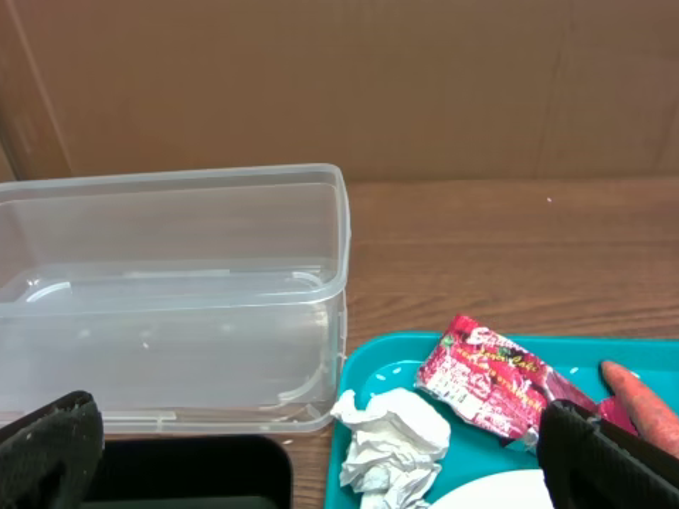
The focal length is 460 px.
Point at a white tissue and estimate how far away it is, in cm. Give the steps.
Location: (400, 430)
Edge pixels: (349, 448), (447, 448)
Apparent span = 447 - 349 = 98 px
True span ≈ 5.1 cm
Depth = focal length · true span / apparent span = 460 · 5.1 / 98 = 23.9 cm
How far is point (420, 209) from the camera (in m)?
0.542
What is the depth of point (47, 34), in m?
0.585
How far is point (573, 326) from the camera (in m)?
0.355
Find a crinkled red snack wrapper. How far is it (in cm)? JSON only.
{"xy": [482, 373], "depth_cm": 29.2}
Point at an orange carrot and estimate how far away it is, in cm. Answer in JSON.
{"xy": [662, 428], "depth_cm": 24.8}
